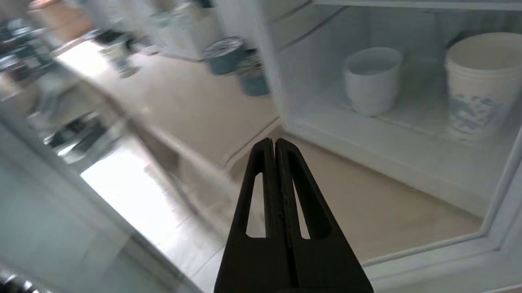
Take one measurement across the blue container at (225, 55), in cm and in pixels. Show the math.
Actual size: about 11.7 cm
Edges: (207, 63), (245, 48)
Size in the image = sqrt((245 - 207)^2 + (63 - 48)^2) = 41 px
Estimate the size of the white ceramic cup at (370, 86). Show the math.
Actual size: about 9.8 cm
Edges: (368, 115), (374, 47)
Size in the image = sqrt((374 - 368)^2 + (115 - 47)^2) = 68 px
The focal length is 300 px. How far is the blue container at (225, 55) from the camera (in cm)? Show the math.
Depth = focal length * actual size / size in the image = 300 * 11.7 / 41 = 85.6 cm
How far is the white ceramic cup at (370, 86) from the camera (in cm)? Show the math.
Depth = focal length * actual size / size in the image = 300 * 9.8 / 68 = 43.2 cm
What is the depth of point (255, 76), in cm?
68.4
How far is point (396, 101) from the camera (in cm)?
44.2
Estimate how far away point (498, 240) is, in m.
0.284
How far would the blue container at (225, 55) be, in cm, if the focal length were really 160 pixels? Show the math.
Depth = focal length * actual size / size in the image = 160 * 11.7 / 41 = 45.7 cm
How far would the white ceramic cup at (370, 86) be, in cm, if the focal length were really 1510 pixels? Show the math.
Depth = focal length * actual size / size in the image = 1510 * 9.8 / 68 = 217.6 cm
